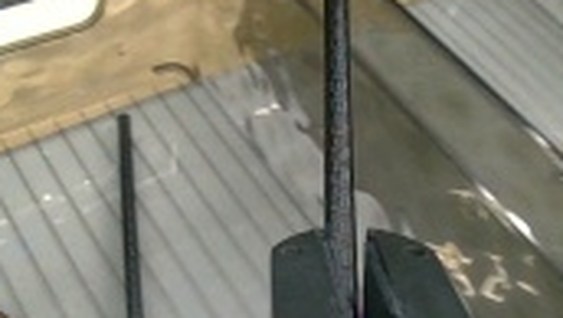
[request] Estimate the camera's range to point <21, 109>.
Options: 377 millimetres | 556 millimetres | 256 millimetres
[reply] 256 millimetres
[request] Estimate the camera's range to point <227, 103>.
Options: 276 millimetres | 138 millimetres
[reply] 276 millimetres
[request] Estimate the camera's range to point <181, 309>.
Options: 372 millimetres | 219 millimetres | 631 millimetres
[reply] 219 millimetres
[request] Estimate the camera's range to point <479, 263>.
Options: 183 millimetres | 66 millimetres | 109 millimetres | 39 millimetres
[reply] 183 millimetres
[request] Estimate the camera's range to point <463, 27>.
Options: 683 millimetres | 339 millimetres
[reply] 339 millimetres
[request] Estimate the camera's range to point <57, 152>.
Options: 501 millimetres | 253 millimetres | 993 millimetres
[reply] 253 millimetres
